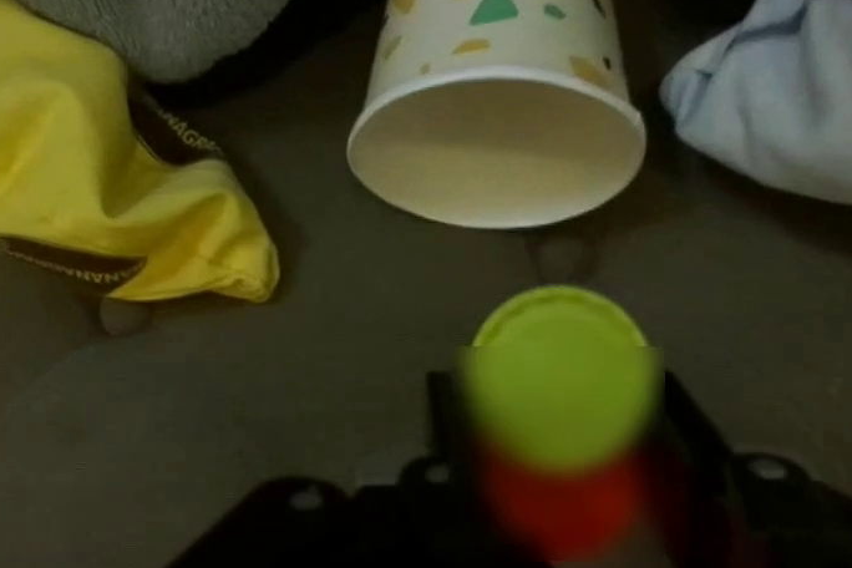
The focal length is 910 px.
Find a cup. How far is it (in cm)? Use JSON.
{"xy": [498, 133], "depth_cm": 30.7}
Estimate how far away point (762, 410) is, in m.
0.28
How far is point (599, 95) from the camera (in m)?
0.25
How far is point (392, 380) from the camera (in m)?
0.30
